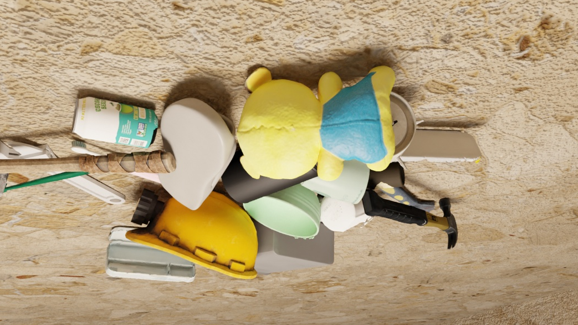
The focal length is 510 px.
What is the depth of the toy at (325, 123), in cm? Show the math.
Edge pixels: (236, 131), (393, 131)
Actual size ~ 20.3 cm
Apparent size = 393 - 236 = 157 px
Distance = focal length * actual size / apparent size = 510 * 20.3 / 157 = 65.9 cm
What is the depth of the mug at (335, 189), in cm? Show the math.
Edge pixels: (301, 182), (361, 199)
Actual size ~ 10.9 cm
Apparent size = sqrt((361 - 301)**2 + (199 - 182)**2) = 62 px
Distance = focal length * actual size / apparent size = 510 * 10.9 / 62 = 89.7 cm
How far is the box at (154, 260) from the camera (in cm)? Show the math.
Edge pixels: (106, 258), (194, 265)
Actual size ~ 20.6 cm
Apparent size = sqrt((194 - 106)**2 + (265 - 258)**2) = 88 px
Distance = focal length * actual size / apparent size = 510 * 20.6 / 88 = 119.4 cm
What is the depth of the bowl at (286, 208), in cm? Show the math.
Edge pixels: (243, 208), (320, 208)
Actual size ~ 14.4 cm
Apparent size = 320 - 243 = 77 px
Distance = focal length * actual size / apparent size = 510 * 14.4 / 77 = 95.4 cm
